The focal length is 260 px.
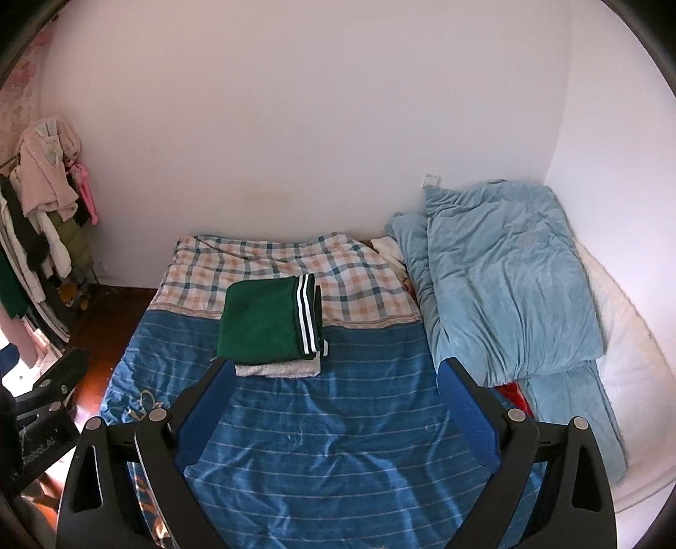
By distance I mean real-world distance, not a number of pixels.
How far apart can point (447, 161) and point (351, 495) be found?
65.04 inches

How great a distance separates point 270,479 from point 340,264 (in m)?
1.106

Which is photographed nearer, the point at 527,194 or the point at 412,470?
the point at 412,470

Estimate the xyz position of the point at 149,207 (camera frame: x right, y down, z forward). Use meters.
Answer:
(-1.223, -0.491, 1.238)

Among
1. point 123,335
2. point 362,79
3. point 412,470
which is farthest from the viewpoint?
point 123,335

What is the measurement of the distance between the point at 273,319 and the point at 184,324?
49.4 cm

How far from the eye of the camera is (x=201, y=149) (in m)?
1.098

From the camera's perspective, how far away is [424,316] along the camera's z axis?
112.6 centimetres

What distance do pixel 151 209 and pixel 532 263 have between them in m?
2.174

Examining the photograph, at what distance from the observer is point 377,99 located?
104.8 cm

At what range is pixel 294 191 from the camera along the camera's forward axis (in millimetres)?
1381

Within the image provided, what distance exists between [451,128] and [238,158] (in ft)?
3.843

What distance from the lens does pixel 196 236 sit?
145.9 cm

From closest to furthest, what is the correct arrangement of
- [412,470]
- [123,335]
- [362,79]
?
[412,470] → [362,79] → [123,335]

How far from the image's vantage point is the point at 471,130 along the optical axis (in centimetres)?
116.9

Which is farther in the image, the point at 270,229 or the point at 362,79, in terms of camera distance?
the point at 270,229

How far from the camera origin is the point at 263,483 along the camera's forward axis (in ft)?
1.955

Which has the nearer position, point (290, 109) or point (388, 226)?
point (290, 109)

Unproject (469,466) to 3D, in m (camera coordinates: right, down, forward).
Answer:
(0.426, 0.618, 0.654)

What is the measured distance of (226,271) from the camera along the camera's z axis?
1.310m

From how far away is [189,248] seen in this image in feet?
4.582

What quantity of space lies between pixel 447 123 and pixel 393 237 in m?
0.778

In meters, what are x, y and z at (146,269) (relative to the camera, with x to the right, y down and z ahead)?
(-1.492, -0.120, 1.547)
